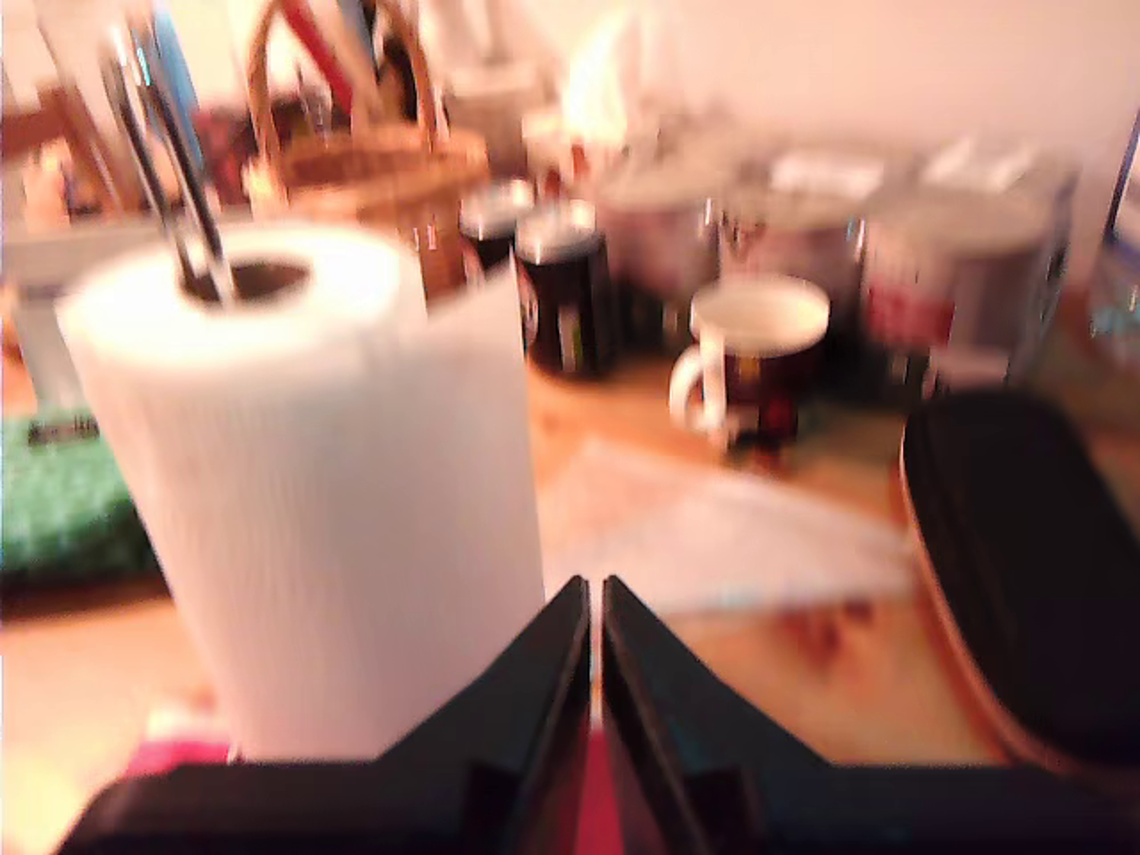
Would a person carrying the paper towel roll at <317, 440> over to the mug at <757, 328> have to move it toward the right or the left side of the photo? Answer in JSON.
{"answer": "right"}
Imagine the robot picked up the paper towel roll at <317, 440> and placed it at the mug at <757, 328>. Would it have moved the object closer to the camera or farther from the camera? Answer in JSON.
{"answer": "farther"}
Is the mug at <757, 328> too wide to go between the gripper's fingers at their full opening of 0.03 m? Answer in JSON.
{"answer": true}
